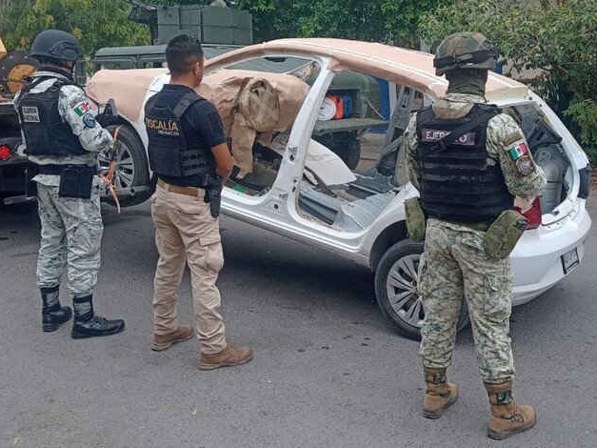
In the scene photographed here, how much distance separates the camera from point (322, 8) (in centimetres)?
1230

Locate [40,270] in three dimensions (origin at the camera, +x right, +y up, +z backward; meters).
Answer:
(-1.61, -0.29, -4.76)

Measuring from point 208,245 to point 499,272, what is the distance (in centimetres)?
157

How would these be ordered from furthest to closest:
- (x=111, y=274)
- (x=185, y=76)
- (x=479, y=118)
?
(x=111, y=274), (x=185, y=76), (x=479, y=118)

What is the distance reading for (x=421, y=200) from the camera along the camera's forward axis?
365 cm

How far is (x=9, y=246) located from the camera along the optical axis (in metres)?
6.62

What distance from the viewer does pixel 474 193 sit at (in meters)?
3.39

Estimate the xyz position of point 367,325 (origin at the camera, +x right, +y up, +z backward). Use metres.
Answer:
(0.44, -0.66, -4.92)

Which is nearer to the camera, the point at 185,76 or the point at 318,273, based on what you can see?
the point at 185,76

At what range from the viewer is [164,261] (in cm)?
434

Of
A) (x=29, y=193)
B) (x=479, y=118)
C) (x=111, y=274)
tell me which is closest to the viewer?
(x=479, y=118)

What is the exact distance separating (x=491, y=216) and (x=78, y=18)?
1394 cm

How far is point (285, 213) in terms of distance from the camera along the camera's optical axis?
16.7 ft

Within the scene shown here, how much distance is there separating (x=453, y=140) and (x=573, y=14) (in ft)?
21.7

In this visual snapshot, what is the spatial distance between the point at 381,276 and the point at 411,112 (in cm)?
182

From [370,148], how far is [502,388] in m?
3.71

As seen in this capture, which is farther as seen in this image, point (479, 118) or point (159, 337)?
point (159, 337)

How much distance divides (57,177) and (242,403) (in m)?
1.80

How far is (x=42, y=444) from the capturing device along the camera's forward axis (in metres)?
3.50

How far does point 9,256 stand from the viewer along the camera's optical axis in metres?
6.33

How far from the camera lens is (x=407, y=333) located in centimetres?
465

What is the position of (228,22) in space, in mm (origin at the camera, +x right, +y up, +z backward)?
(-1041, 3017, -11411)

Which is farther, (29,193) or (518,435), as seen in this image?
(29,193)
